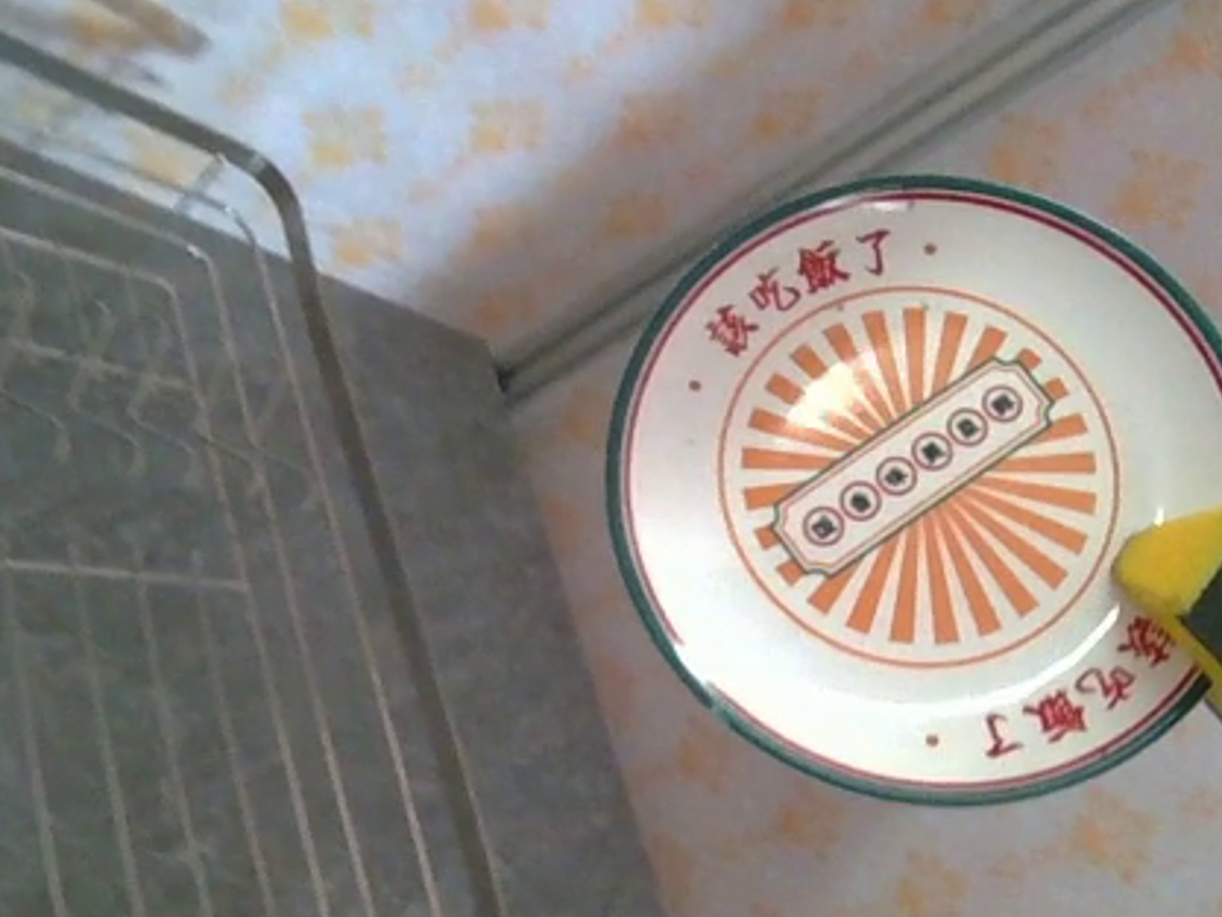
width across the plate (meters):
0.144
